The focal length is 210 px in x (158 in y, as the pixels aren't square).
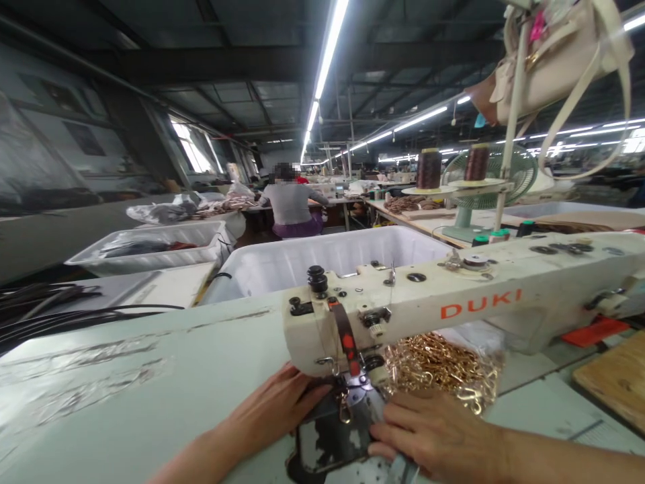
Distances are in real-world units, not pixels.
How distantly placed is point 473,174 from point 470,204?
471 mm

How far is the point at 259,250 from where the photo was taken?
117.6 cm

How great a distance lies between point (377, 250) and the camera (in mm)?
1274

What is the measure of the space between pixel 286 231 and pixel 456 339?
171.1 cm

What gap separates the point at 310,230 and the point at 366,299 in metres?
1.782

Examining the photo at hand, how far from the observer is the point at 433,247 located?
3.239ft

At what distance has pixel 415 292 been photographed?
0.656 feet

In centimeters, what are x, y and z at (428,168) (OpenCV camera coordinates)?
(23.0, -21.5, 41.9)

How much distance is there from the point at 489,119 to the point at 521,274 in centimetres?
56.5

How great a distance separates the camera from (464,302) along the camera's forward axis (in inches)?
7.81

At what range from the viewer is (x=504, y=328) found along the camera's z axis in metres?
0.284

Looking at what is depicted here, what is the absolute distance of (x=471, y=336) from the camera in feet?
0.915

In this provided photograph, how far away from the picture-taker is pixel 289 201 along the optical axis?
5.604ft

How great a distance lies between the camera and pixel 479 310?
0.203 m

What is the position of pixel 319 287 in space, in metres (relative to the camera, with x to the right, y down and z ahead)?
(-0.002, 0.062, 0.219)

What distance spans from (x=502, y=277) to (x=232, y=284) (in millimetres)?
856

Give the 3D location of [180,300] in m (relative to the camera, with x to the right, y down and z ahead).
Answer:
(-0.402, 0.224, 0.689)
